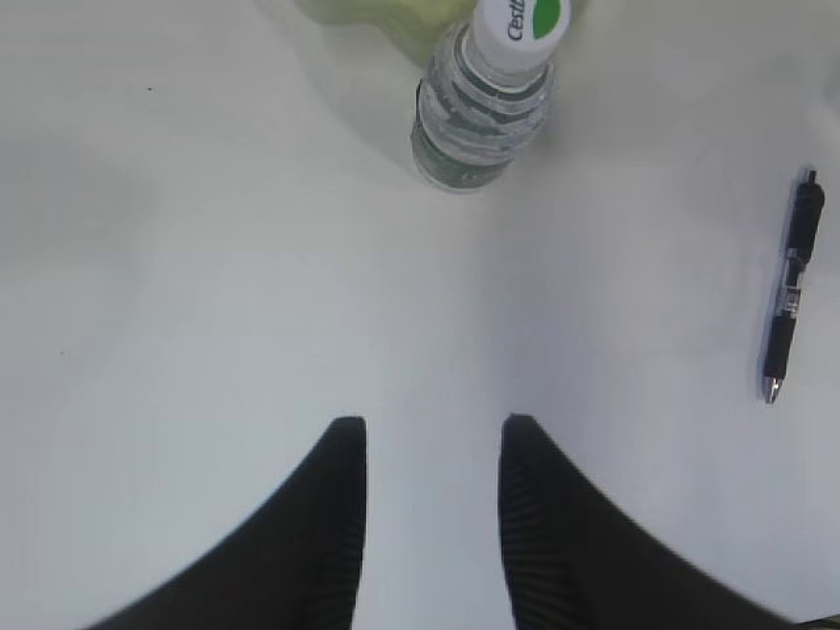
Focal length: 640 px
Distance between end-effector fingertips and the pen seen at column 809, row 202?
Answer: 38.3 cm.
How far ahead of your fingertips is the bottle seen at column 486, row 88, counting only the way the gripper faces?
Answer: 16.9 cm.
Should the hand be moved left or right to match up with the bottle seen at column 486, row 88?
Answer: Right.
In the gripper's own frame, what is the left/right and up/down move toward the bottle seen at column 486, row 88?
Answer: 2.2 cm right; 6.0 cm up.
